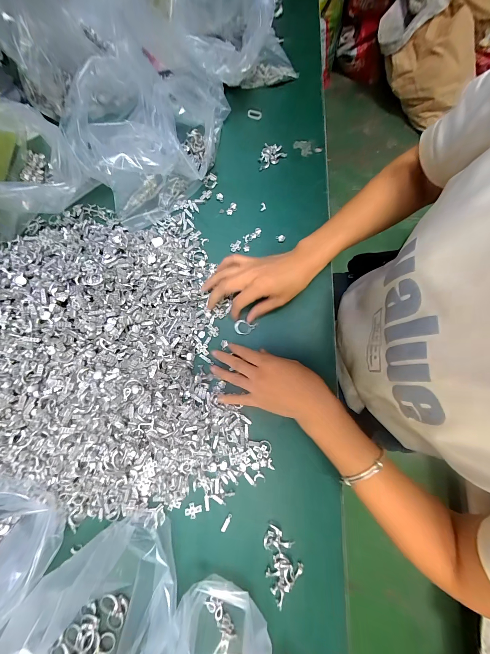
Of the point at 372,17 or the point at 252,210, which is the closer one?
the point at 252,210

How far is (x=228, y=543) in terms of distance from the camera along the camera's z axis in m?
0.320

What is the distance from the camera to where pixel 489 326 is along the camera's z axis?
17.4 centimetres

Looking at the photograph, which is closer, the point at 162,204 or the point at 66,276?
the point at 66,276

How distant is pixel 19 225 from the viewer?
0.415 metres

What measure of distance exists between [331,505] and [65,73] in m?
0.792

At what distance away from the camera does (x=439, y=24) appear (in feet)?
3.379

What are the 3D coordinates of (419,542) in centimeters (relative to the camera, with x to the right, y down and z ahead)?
(17.5, 21.7, 25.7)

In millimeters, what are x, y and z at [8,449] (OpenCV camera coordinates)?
(-261, 136, 283)

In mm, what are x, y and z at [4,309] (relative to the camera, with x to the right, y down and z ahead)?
(-275, -20, 292)

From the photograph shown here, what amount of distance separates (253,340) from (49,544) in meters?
0.335

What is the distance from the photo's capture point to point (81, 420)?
0.285 meters

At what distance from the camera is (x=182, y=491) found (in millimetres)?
331

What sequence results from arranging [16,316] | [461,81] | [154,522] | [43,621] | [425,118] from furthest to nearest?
[425,118]
[461,81]
[154,522]
[16,316]
[43,621]

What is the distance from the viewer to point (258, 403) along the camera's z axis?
1.052ft

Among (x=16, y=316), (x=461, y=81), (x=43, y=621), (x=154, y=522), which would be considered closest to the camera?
(x=43, y=621)

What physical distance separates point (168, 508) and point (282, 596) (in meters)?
0.170

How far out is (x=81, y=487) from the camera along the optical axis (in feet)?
0.996

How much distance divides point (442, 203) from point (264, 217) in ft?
0.794

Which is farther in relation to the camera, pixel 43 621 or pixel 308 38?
pixel 308 38

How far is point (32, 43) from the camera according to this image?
404 mm

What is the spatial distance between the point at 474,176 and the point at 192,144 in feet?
1.279

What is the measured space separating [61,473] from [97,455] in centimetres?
4.9
